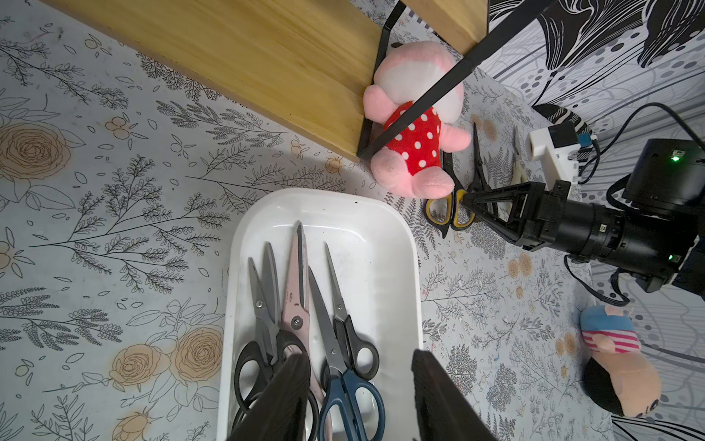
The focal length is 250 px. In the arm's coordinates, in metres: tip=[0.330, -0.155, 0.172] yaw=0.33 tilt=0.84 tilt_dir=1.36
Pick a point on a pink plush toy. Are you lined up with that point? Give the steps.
Pink plush toy: at (407, 170)
Going straight down, the gripper lands at: (273, 316)
Gap right in the image ≈ 0.125 m
Gap up in the image ≈ 0.140 m
Image right, in the arm's axes = (cos(yaw), sin(yaw)) = (cos(0.33), sin(0.33)) = (0.946, 0.324)
Image up, in the arm's axes = (-sin(yaw), cos(yaw)) = (-0.324, 0.946)
Move = gap right × image right + gap up × image up = 0.125 × (0.946, 0.324) + 0.140 × (-0.324, 0.946) = (0.073, 0.173) m
New position = tip + move = (0.330, -0.155) + (0.073, 0.173) = (0.403, 0.018) m
Length of the move = √(0.073² + 0.173²) = 0.188 m
Lined up (within 0.02 m)? 0.188 ≥ 0.02, so no
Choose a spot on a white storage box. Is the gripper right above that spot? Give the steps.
White storage box: at (363, 228)
Going straight down, the gripper lands at: (273, 316)
Gap right in the image ≈ 0.089 m
Gap up in the image ≈ 0.081 m
Image right, in the arm's axes = (cos(yaw), sin(yaw)) = (cos(0.33), sin(0.33)) = (0.946, 0.324)
Image up, in the arm's axes = (-sin(yaw), cos(yaw)) = (-0.324, 0.946)
Move = gap right × image right + gap up × image up = 0.089 × (0.946, 0.324) + 0.081 × (-0.324, 0.946) = (0.058, 0.105) m
New position = tip + move = (0.330, -0.155) + (0.058, 0.105) = (0.388, -0.050) m
Length of the move = √(0.058² + 0.105²) = 0.120 m
Lined up (within 0.02 m)? 0.120 ≥ 0.02, so no
